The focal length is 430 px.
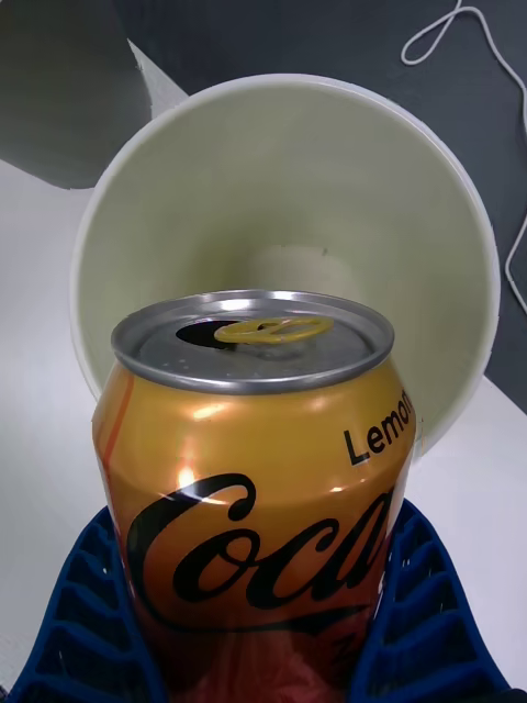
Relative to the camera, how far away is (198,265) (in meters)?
0.343

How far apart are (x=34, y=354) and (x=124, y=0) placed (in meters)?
1.272

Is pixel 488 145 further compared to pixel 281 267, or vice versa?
pixel 488 145

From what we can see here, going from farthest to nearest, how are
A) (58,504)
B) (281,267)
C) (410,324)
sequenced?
(58,504) → (281,267) → (410,324)

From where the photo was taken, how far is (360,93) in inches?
7.77

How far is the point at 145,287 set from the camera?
11.13 inches

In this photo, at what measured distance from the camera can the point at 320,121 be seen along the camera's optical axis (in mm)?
223

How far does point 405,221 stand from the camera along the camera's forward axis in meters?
0.256

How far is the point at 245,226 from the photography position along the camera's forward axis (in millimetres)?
351

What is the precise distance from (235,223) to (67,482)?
33.2cm

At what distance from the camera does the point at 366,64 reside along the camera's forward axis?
1.149 meters

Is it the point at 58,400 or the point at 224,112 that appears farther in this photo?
the point at 58,400

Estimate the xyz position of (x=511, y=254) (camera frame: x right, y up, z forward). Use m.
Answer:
(0.654, 0.262, 1.111)

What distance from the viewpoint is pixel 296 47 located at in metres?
1.170

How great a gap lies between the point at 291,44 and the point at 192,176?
1.189 metres

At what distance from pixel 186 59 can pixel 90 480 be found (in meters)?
1.214

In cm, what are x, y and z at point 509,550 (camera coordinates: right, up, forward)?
(25.1, -19.6, 42.7)

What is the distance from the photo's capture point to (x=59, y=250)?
1.558 feet

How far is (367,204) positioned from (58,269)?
13.81 inches

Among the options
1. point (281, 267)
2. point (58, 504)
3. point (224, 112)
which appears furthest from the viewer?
point (58, 504)

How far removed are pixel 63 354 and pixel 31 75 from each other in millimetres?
273

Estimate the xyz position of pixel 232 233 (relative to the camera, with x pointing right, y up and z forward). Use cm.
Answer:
(-2.2, 9.8, 34.9)

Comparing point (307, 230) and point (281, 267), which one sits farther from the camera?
point (281, 267)
